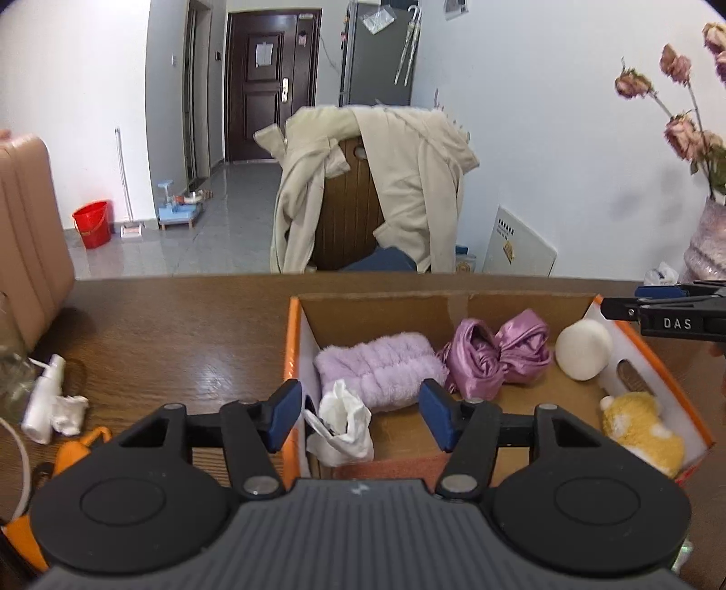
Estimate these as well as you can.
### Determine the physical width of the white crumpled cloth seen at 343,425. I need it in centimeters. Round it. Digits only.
3

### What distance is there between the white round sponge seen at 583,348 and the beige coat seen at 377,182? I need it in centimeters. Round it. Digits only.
68

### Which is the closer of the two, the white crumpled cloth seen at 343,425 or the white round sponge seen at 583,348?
white crumpled cloth

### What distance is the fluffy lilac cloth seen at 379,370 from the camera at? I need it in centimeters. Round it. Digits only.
24

